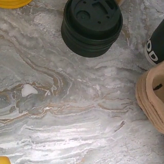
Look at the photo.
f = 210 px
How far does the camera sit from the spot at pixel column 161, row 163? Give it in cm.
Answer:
Approx. 31.5 centimetres
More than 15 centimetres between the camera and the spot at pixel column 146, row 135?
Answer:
Yep
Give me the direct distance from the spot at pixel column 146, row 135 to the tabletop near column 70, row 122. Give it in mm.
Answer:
Approx. 127 millimetres
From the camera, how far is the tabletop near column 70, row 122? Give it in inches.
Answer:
Approx. 12.0 inches
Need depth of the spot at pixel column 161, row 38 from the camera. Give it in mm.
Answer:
Approx. 316 millimetres
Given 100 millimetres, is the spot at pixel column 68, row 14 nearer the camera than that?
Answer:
Nope
